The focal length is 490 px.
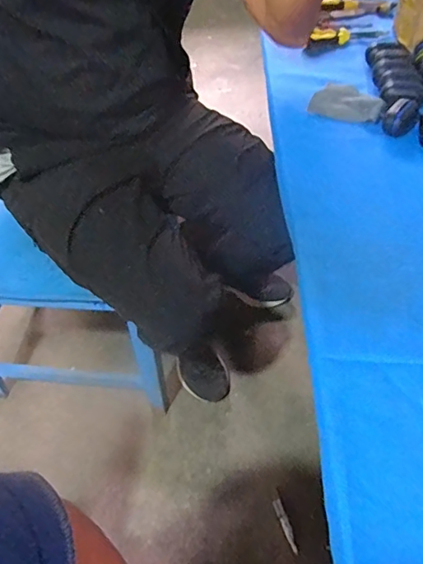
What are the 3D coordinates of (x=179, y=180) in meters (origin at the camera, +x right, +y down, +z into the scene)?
(-0.056, -0.182, 0.892)

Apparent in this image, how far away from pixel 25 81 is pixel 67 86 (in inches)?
2.60

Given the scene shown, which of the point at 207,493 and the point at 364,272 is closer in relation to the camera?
the point at 364,272

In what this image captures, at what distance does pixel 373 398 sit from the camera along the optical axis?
0.459 m

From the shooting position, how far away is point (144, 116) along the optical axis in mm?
835

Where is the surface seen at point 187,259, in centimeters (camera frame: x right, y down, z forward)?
(-3.7, -3.4, 76.7)

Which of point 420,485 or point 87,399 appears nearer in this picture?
point 420,485

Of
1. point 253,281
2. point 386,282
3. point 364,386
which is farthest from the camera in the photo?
point 253,281

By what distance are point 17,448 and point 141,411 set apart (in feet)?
0.909

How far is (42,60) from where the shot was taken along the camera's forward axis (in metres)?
0.743

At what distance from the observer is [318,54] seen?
0.880 metres

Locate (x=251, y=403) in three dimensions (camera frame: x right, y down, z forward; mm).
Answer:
(95, 289, 1144)

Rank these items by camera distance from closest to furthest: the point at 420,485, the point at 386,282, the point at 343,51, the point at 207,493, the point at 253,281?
the point at 420,485 → the point at 386,282 → the point at 343,51 → the point at 207,493 → the point at 253,281

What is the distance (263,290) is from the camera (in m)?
1.282

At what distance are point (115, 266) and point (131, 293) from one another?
0.158 feet

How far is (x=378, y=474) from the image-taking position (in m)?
0.411

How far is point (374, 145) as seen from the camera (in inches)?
27.75

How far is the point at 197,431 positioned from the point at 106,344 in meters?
0.348

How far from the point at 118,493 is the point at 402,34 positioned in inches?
40.74

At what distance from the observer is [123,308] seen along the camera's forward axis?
2.502ft

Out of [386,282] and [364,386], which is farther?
[386,282]

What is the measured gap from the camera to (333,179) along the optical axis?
667mm

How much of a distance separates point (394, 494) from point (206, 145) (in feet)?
2.213
